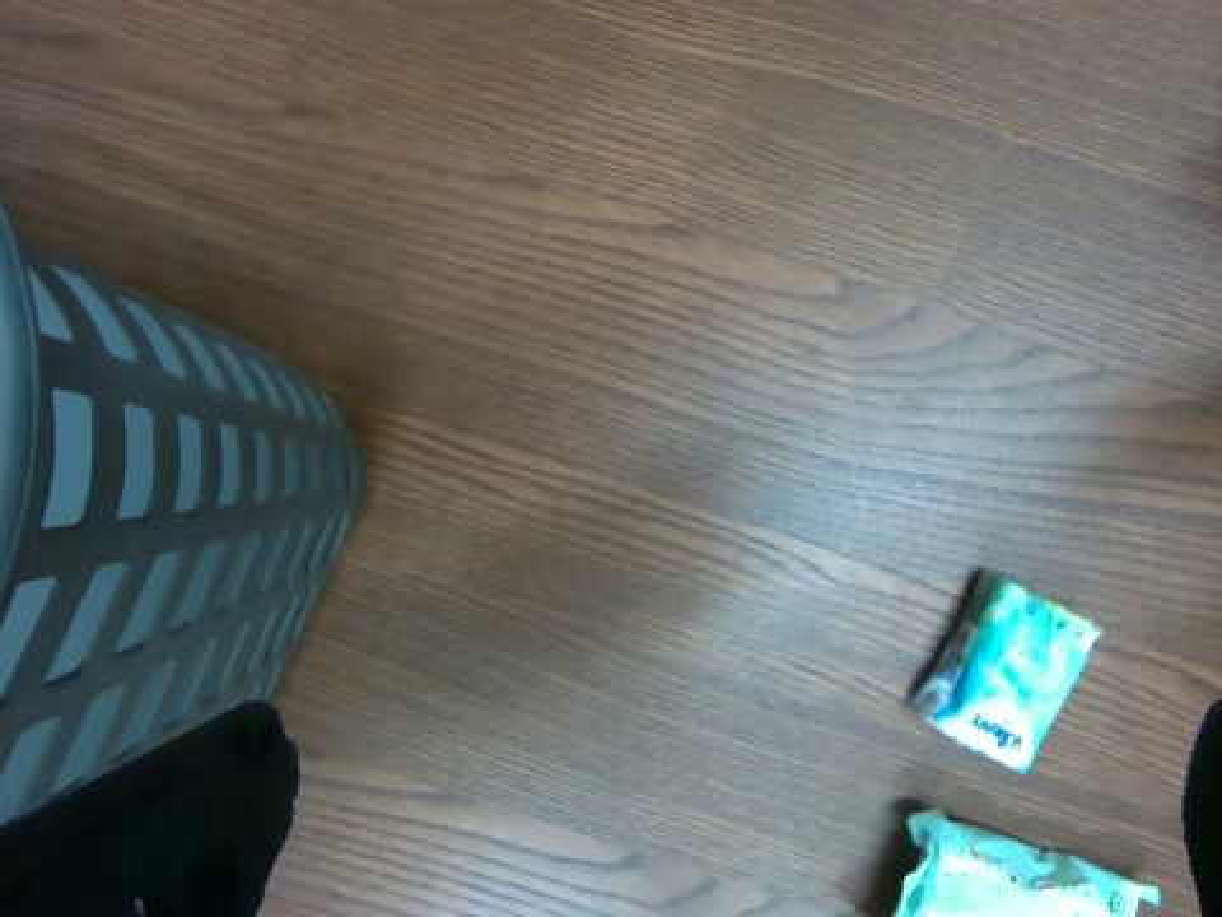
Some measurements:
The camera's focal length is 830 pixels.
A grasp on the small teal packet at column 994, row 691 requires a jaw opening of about 5.3 cm.
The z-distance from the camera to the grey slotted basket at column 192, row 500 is 20.8 cm.
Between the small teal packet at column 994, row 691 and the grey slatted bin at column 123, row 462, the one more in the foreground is the grey slatted bin.
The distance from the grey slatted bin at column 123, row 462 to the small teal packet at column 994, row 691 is 32.3 cm.
